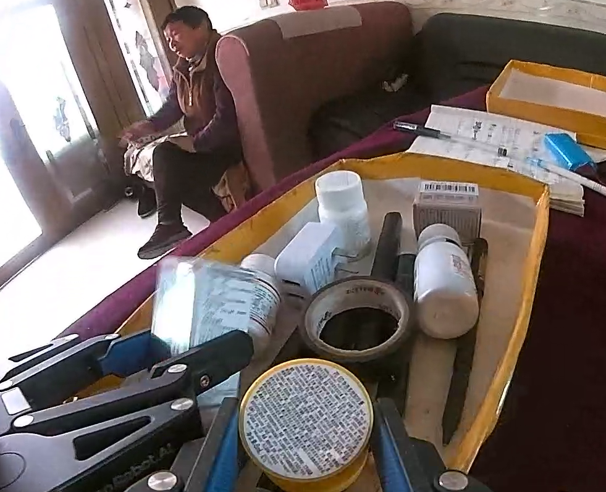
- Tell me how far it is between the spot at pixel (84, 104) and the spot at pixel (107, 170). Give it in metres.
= 0.58
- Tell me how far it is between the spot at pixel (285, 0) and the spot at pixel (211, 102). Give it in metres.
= 1.20
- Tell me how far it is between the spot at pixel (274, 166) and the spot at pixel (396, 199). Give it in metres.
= 1.15
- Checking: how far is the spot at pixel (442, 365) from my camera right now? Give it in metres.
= 0.18
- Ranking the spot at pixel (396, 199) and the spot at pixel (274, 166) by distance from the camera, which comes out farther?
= spot at pixel (274, 166)
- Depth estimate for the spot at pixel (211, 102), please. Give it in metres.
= 1.45
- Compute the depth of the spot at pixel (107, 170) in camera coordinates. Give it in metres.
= 2.73
